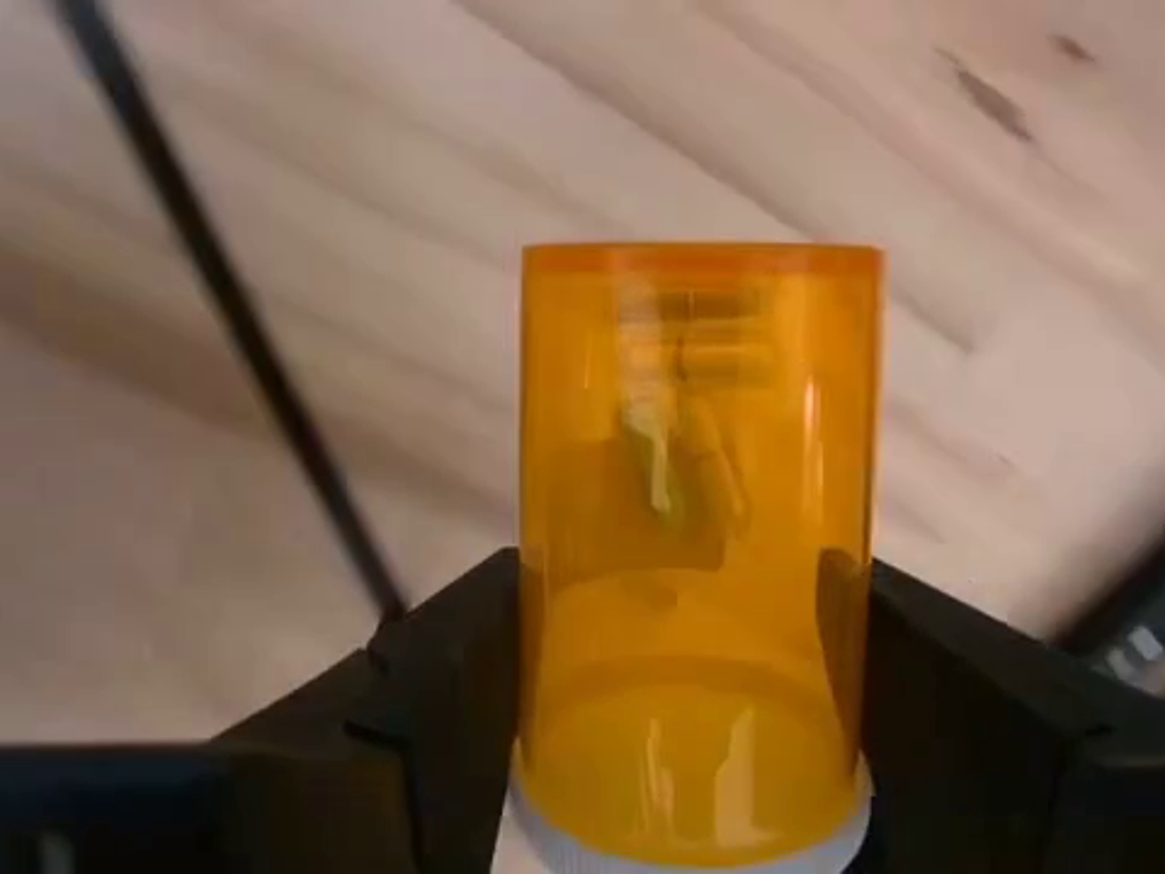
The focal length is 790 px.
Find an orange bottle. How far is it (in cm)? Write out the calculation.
Position in the image: (697, 520)
Edge pixels: (520, 555), (869, 562)
Apparent size = sqrt((869 - 520)**2 + (562 - 555)**2) = 349 px
Actual size ~ 4.0 cm
Depth = focal length * actual size / apparent size = 790 * 4.0 / 349 = 9.1 cm
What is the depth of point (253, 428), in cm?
25.0
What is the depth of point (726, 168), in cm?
20.9
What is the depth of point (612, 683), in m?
0.08
